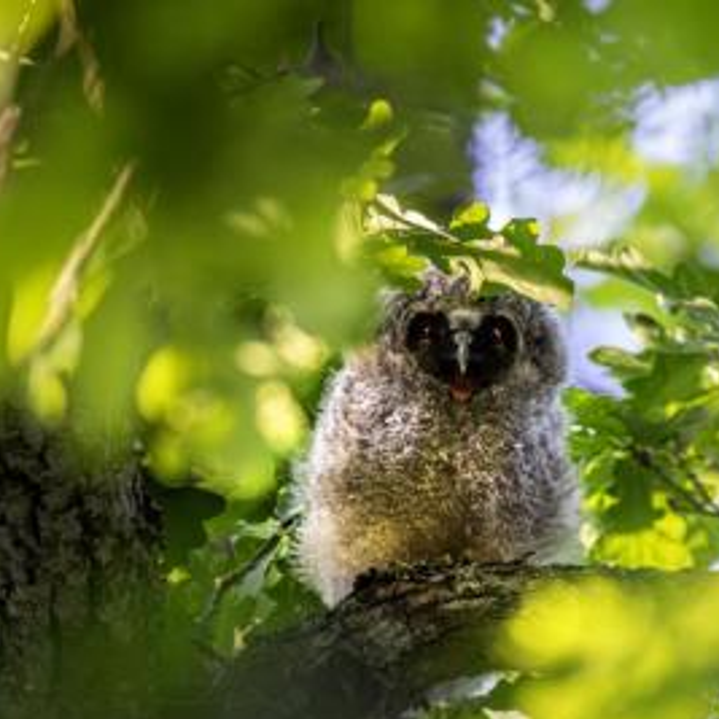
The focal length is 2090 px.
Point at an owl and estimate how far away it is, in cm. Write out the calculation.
Pixel: (442, 442)
Endpoints: (327, 601), (539, 305)
Size in pixels = √((539 - 327)² + (601 - 305)²) = 364 px
Physical size ≈ 26.0 cm
Depth = focal length · physical size / size in pixels = 2090 · 26.0 / 364 = 149.3 cm
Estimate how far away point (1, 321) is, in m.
0.74
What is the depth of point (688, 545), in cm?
150.3
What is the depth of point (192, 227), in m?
0.76
